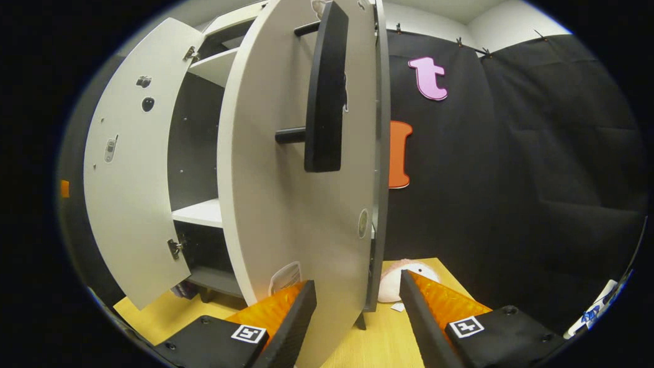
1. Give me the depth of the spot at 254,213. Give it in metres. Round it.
0.11 metres.
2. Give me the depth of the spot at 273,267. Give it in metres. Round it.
0.12 metres.
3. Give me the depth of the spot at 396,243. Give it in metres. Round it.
0.84 metres.
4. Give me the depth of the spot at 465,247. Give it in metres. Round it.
0.77 metres.
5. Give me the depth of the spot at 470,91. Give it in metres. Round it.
0.72 metres.
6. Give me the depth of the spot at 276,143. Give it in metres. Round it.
0.12 metres.
